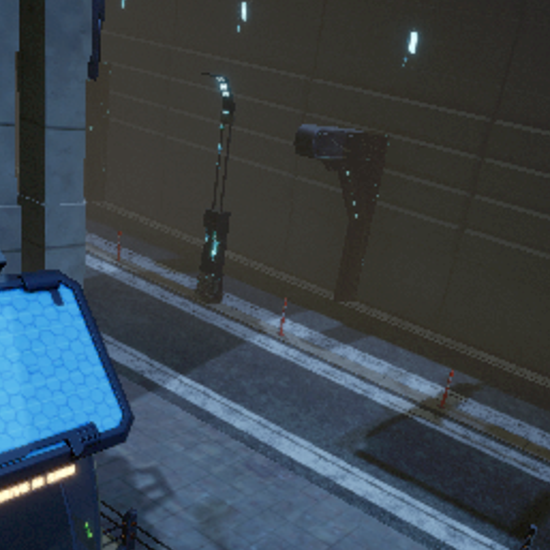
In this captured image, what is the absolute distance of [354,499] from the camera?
1095 cm

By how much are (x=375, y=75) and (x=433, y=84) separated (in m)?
1.86

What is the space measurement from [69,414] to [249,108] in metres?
19.8

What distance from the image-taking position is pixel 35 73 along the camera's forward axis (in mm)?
10897

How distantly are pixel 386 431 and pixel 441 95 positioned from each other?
10.2 metres

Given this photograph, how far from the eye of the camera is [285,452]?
12134 millimetres

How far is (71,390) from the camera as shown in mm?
4917

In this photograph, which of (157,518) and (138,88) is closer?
(157,518)

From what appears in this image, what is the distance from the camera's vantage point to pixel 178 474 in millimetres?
10960

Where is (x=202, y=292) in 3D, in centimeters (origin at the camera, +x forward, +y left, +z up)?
(1925, 194, -62)

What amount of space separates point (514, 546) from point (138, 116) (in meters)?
21.3

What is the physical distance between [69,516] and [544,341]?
15.7 metres

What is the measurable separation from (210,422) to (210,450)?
102cm

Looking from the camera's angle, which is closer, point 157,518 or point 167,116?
point 157,518

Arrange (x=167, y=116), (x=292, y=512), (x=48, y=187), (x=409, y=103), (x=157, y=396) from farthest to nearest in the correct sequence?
(x=167, y=116) → (x=409, y=103) → (x=157, y=396) → (x=48, y=187) → (x=292, y=512)

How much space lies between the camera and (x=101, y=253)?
72.3 ft

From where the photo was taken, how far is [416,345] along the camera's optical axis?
18822 mm

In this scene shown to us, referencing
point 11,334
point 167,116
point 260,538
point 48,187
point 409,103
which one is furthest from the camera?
point 167,116

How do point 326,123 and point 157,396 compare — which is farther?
point 326,123

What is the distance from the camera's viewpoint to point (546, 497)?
39.1 ft

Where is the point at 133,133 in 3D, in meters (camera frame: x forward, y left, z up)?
(27.33, 5.08, 4.83)

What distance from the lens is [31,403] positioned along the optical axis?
467cm

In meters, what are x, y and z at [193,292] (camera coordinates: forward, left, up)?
(19.97, 2.26, -0.64)
